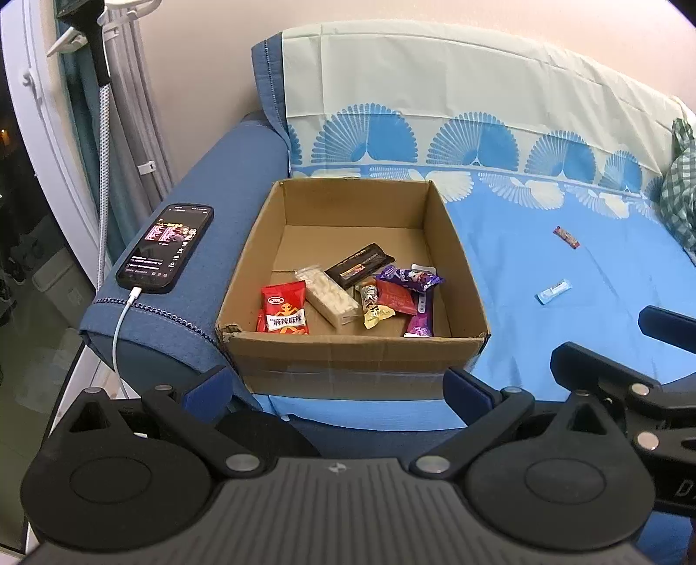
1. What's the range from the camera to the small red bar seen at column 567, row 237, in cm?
61.7 centimeters.
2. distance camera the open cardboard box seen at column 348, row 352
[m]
0.319 meters.
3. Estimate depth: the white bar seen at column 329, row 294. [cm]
44.9 centimeters.
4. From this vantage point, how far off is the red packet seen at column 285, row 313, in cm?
44.2 centimeters.
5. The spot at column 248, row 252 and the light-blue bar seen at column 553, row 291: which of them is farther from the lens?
The light-blue bar seen at column 553, row 291.
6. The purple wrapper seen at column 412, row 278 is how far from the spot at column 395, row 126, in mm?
492 millimeters.
